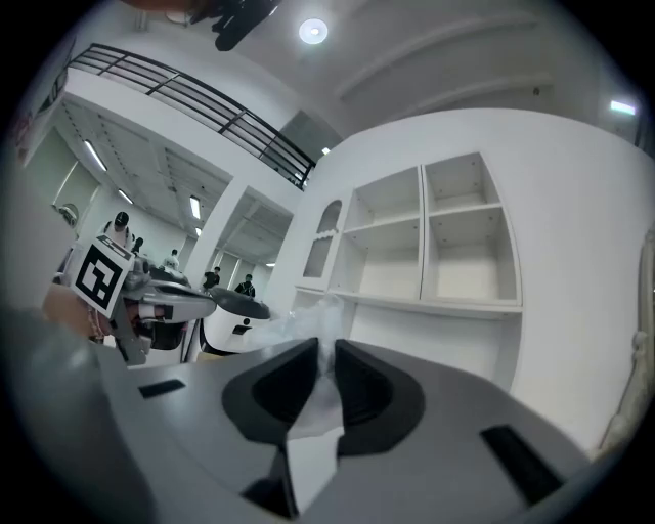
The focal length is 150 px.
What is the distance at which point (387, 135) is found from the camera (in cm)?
136.2

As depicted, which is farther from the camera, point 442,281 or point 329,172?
point 329,172

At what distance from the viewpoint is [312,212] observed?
1.792m

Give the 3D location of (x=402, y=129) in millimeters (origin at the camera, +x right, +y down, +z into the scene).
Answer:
(762, -1398, 1220)

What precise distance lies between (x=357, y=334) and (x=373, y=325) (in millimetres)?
102

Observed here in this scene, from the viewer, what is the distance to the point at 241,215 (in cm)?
291.3

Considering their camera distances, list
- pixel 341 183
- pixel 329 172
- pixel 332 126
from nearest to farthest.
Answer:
pixel 341 183, pixel 329 172, pixel 332 126

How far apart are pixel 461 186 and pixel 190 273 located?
2298 mm

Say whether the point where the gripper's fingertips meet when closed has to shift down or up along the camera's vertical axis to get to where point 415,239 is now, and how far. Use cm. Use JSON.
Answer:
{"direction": "up", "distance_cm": 16.1}

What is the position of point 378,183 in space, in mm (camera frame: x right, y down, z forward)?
(273, -448, 792)

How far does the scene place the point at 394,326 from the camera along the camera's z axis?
669mm

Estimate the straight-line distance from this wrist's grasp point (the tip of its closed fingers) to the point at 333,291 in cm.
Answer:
58.6

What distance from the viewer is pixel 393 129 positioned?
133.7cm

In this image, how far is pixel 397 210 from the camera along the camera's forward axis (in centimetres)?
90.4

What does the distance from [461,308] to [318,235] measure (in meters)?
0.790

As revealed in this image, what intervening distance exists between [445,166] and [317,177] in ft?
6.672

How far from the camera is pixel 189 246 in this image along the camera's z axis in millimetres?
4950

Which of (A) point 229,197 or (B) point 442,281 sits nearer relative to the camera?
(B) point 442,281

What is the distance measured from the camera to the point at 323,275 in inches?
29.54

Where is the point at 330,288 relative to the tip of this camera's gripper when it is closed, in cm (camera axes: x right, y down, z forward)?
(0.9, 6.4, 61.0)

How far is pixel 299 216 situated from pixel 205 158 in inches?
57.32

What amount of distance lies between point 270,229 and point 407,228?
126.46 inches

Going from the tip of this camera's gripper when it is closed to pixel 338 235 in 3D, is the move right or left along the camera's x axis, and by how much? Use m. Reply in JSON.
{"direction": "right", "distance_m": 0.052}

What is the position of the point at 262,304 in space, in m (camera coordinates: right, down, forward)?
(-0.568, 0.350, 1.221)

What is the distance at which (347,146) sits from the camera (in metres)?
1.974

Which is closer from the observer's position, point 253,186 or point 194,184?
point 253,186

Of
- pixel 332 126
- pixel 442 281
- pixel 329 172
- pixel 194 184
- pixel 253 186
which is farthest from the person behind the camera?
pixel 332 126
